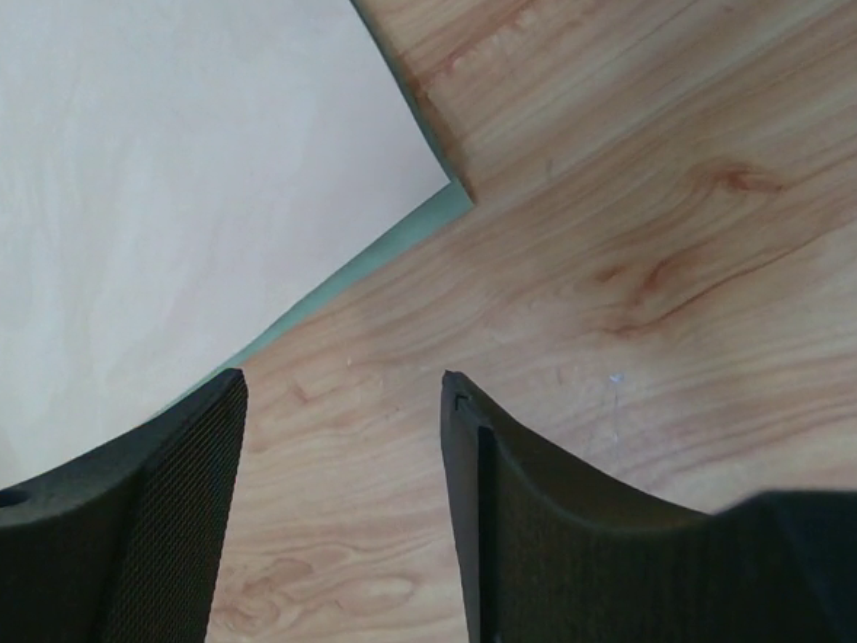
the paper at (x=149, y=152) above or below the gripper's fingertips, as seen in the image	Above.
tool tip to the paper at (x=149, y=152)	165 millimetres.
